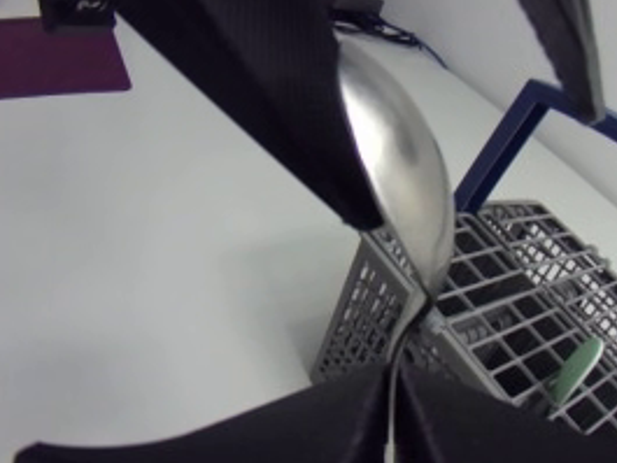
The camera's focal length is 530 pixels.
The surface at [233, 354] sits 32 cm from the camera.
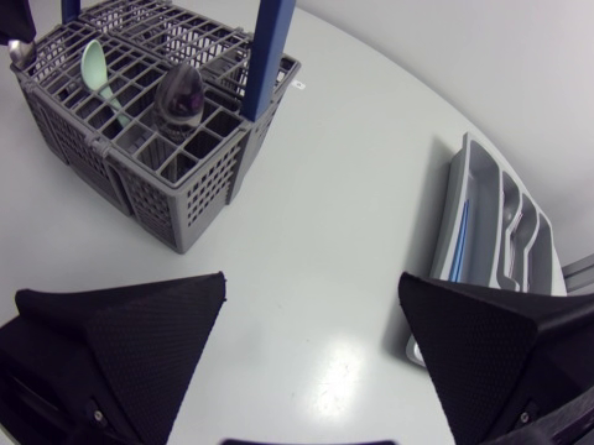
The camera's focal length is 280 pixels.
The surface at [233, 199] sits 26 cm from the camera.
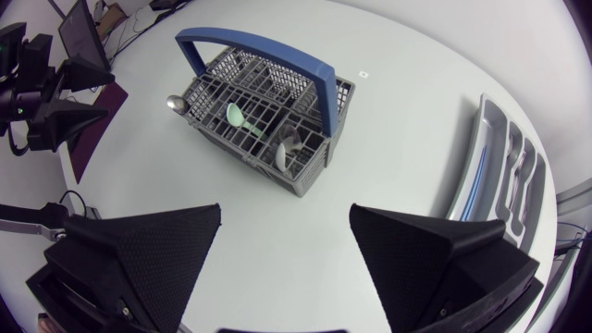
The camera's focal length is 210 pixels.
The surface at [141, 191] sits 37 cm from the camera.
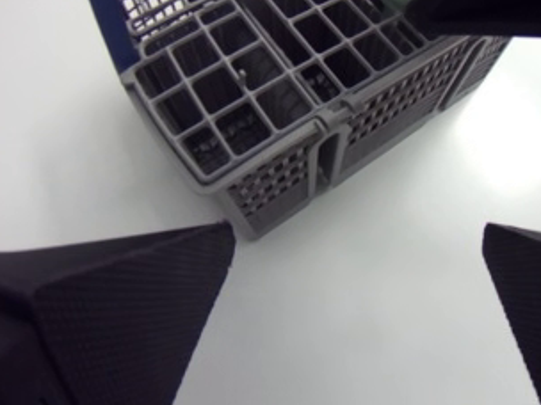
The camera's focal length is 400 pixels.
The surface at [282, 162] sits 16 cm from the camera.
